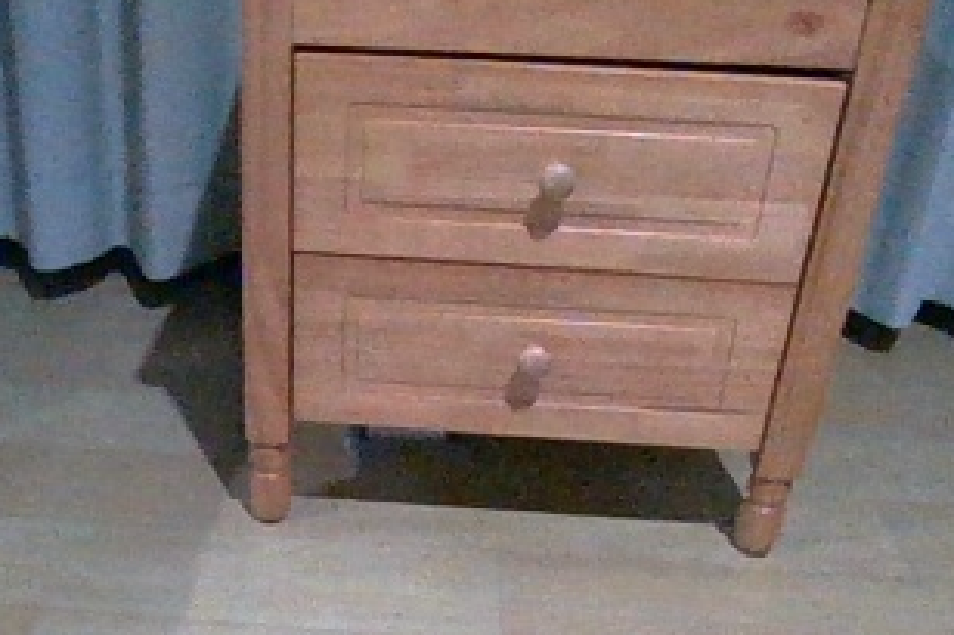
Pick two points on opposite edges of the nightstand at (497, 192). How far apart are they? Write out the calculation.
Physical span ~ 42.4 cm
Edges: (243, 175), (867, 219)
Apparent span = sqrt((867 - 243)**2 + (219 - 175)**2) = 626 px
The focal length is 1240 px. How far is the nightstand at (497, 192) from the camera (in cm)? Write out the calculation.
Distance from the camera = focal length * physical span / apparent span = 1240 * 42.4 / 626 = 84.0 cm
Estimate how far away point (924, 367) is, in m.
1.353
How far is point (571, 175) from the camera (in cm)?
83.3
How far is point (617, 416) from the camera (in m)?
0.922
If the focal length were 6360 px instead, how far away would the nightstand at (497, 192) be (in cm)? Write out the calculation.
Distance from the camera = focal length * physical span / apparent span = 6360 * 42.4 / 626 = 430.8 cm
